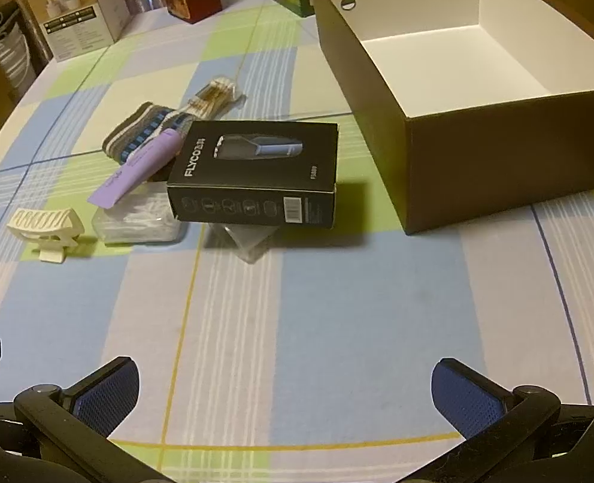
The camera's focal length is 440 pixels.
What's the spatial distance between the spot at (124, 367) and the spot at (499, 156)? Measure in centimetres. Digits only. 29.6
From the camera's point of view, which is nearer: the spot at (387, 461) or the spot at (384, 335)? spot at (387, 461)
From the camera, how far is the spot at (497, 275)? Measure in centimetres. Digits only. 32.5
What is the Euclidean distance between the spot at (316, 135) and the spot at (235, 391)? Measure in centimetres. Digits only. 20.4
So how far away from us is the spot at (316, 135) in this picture? Measure in centimetres. Digits only. 35.1
Tell me how far into the scene the spot at (124, 367) sits, measured from the camera. Measure in centimetres. Digits only. 11.2
What is the distance between the spot at (384, 335) and the spot at (497, 275), measured point to point? Measure in centimetres. Digits only. 10.3
Could you estimate how far the spot at (499, 156) is from the camera? Measure in centimetres. Digits only. 30.8
